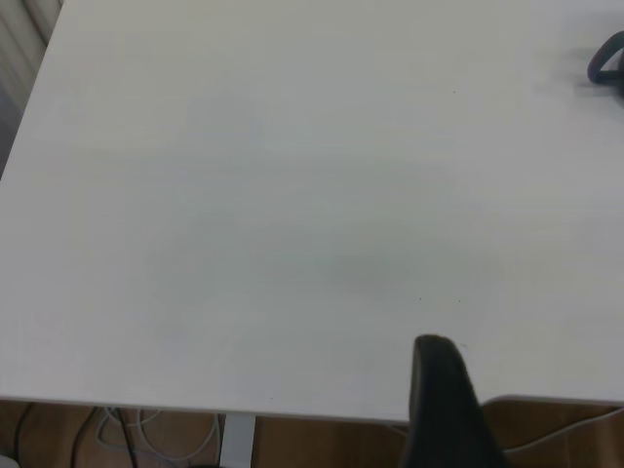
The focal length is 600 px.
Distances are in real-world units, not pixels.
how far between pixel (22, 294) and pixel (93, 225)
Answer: approx. 80 millimetres
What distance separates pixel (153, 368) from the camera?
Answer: approx. 472 millimetres
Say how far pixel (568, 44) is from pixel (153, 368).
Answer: approx. 500 millimetres
